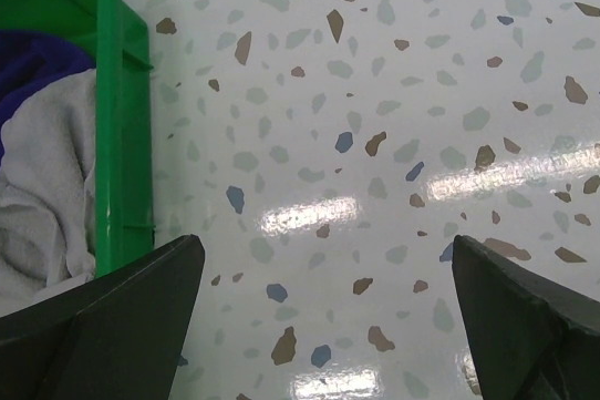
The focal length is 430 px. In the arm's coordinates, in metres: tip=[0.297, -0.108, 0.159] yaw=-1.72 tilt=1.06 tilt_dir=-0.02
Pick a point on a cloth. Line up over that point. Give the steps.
Cloth: at (26, 60)
Spot straight below the gripper: (381, 255)
Gap right in the picture ≈ -0.293 m
Gap up in the picture ≈ 0.157 m
Picture right, in the arm's axes = (cos(yaw), sin(yaw)) = (cos(-1.72), sin(-1.72)) = (-0.149, -0.989)
Picture up, in the arm's axes = (-sin(yaw), cos(yaw)) = (0.989, -0.149)
Move = gap right · picture right + gap up · picture up = -0.293 · (-0.149, -0.989) + 0.157 · (0.989, -0.149) = (0.199, 0.266) m
Goal = tip + move = (0.297, -0.108) + (0.199, 0.266) = (0.496, 0.158) m
Length of the move = √(0.199² + 0.266²) = 0.332 m
Already lined up (within 0.02 m)? 0.332 ≥ 0.02, so no
